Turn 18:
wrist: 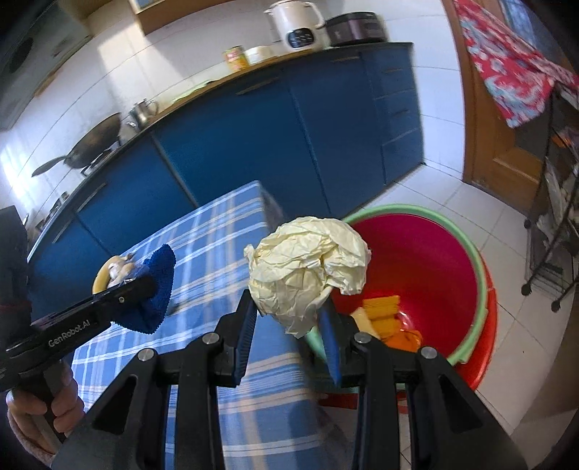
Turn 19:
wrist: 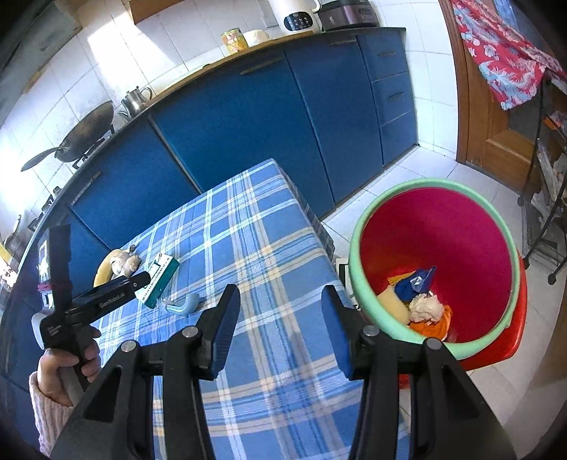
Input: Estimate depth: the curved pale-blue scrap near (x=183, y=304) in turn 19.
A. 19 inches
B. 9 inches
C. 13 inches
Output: B
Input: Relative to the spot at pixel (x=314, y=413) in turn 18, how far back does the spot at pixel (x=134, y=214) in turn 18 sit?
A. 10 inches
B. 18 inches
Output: B
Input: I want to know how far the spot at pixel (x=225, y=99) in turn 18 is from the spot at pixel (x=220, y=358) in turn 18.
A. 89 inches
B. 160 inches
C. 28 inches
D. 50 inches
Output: C
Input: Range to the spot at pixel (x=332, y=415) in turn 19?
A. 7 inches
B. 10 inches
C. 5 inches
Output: C
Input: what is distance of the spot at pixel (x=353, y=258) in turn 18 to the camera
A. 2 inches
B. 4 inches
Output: B
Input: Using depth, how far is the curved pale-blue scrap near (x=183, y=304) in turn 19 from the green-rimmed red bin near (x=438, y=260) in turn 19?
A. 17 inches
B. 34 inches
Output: A
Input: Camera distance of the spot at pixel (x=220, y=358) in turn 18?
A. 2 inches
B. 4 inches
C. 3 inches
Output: C
